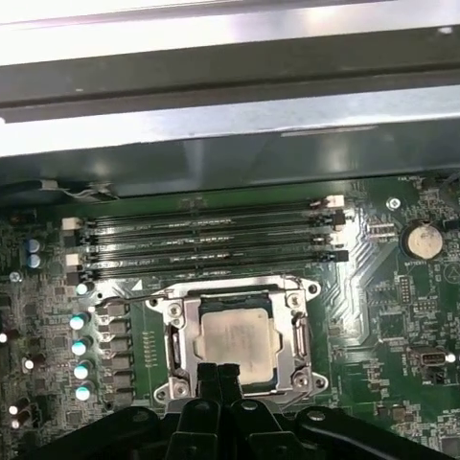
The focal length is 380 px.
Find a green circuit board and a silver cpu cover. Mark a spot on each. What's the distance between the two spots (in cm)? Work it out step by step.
Green circuit board: pixel (387, 302), depth ≈ 22.3 cm
Silver cpu cover: pixel (257, 337), depth ≈ 21.6 cm
Gap across the image ≈ 8.1 cm
Depth gap = 22.3 − 21.6 = 0.7 cm
Distance = √(gap across the image² + depth gap²) = √(8.1² + 0.7²) = 8.1 cm
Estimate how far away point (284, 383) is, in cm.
21.7
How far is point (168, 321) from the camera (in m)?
0.220
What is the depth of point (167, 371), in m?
0.225
